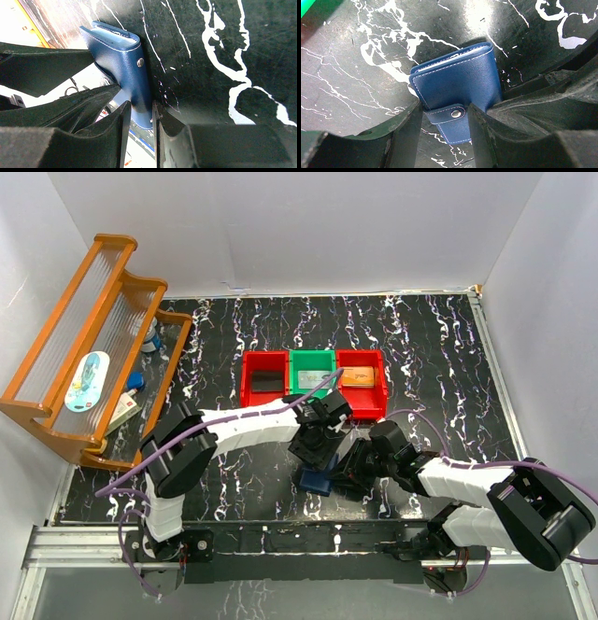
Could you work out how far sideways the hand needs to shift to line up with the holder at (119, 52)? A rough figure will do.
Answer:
12 mm left
